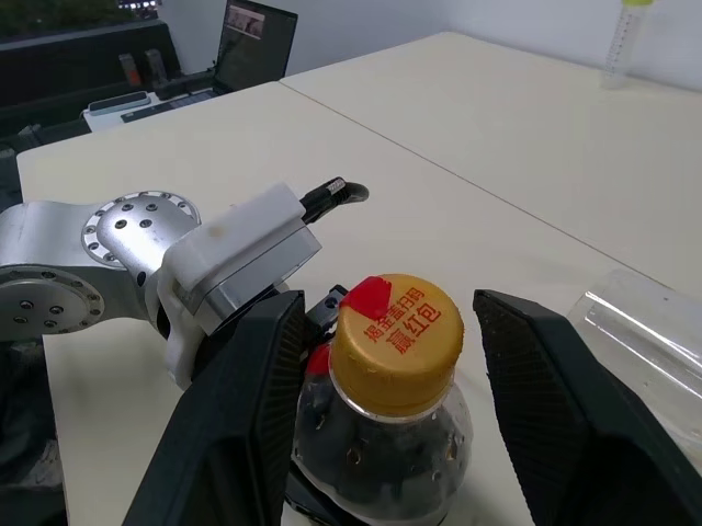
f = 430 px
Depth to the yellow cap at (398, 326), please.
About 95 millimeters from the camera.
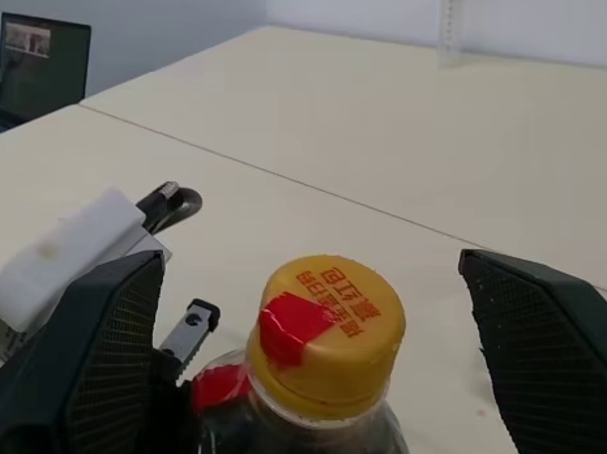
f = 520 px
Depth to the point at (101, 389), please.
About 66 millimeters from the camera.
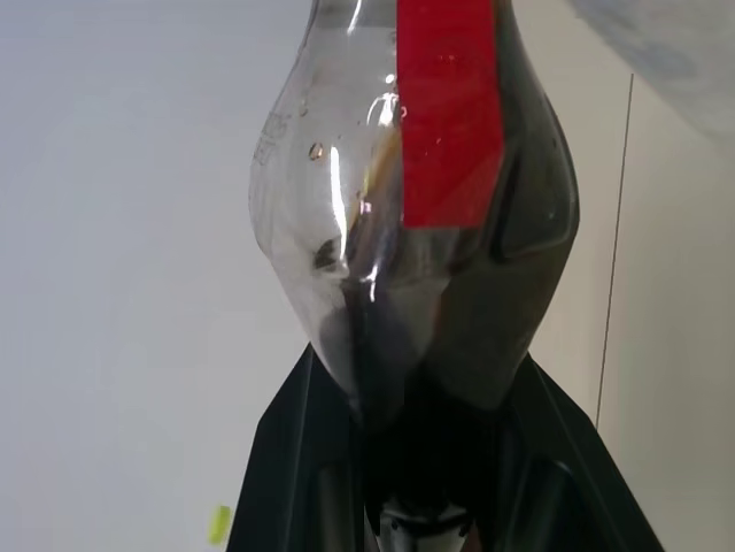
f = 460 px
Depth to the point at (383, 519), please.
About 71 millimeters from the camera.
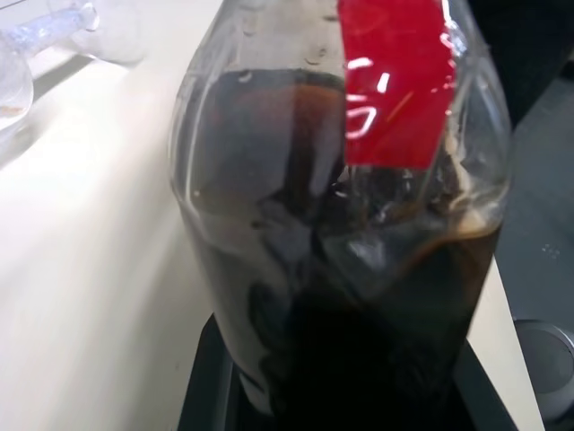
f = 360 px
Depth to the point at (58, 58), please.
About 250 millimeters from the camera.
